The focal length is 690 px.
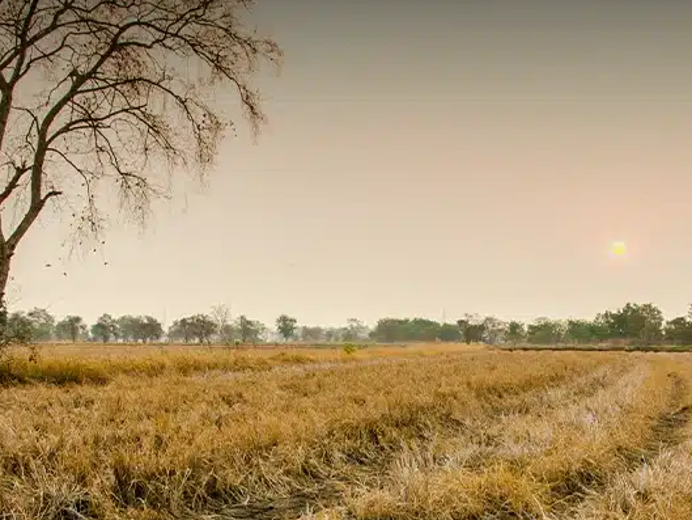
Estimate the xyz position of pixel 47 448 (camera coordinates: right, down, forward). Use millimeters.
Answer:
(-2293, 1465, 5612)

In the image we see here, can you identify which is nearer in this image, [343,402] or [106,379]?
[343,402]

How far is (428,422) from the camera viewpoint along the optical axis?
9.09 metres

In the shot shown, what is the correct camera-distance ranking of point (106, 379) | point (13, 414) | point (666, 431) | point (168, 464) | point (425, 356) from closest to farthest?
point (168, 464) → point (13, 414) → point (666, 431) → point (106, 379) → point (425, 356)

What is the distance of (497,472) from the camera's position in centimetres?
542

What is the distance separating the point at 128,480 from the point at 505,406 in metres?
7.59

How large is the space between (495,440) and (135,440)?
149 inches

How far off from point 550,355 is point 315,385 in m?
24.7

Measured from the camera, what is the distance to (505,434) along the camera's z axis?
7.83m

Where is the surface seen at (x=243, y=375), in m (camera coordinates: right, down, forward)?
(-2.30, 2.68, 16.45)

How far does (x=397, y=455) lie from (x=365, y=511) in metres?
2.24

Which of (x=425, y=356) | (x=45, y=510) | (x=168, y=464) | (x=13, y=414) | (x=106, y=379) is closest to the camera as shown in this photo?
(x=45, y=510)

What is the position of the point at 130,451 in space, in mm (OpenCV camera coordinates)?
(-1680, 1510, 5663)

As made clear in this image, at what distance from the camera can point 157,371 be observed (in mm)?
17394

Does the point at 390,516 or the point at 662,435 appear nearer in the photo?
the point at 390,516

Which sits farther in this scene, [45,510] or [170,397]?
[170,397]

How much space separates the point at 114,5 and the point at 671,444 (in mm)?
13816

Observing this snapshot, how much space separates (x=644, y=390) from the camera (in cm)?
1521

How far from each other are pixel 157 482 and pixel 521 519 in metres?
2.58

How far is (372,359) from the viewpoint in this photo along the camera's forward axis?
31118 mm

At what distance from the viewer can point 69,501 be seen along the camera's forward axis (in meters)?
4.58

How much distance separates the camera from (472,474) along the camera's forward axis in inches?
213

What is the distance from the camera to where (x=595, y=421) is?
348 inches
